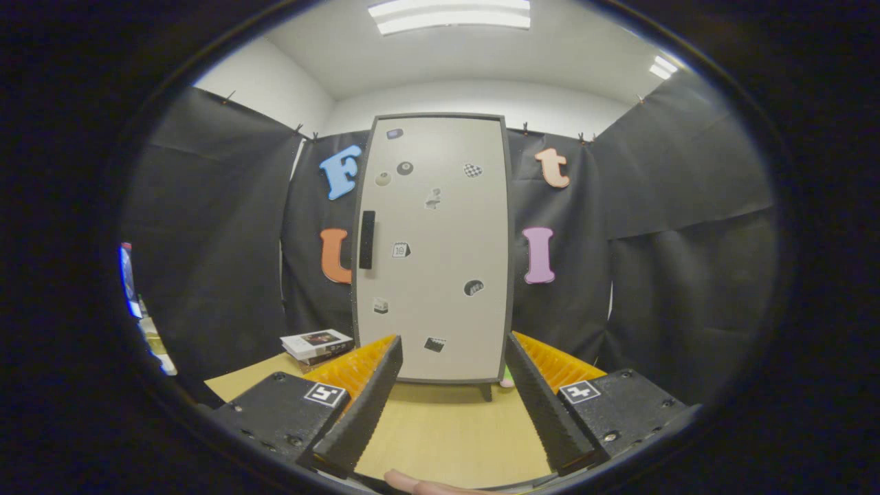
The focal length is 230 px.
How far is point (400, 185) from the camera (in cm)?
50.8
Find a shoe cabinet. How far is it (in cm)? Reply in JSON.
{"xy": [433, 247], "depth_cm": 50.4}
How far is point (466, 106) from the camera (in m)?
1.446
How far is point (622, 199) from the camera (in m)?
0.838
